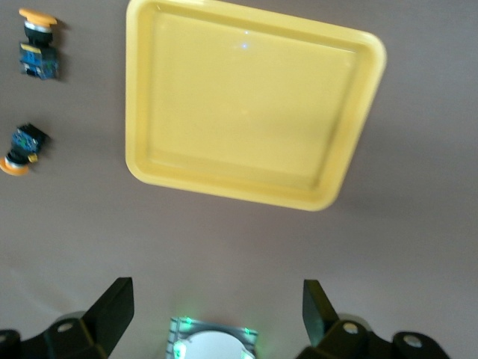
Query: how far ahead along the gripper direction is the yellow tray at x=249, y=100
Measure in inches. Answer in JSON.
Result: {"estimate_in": 10.8}
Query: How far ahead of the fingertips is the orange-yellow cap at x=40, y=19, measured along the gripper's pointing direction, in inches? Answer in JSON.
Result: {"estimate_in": 8.9}
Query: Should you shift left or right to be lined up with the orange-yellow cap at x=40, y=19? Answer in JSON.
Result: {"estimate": "left"}
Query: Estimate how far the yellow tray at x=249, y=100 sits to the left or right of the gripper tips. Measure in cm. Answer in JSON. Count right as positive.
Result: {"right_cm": 2.6}
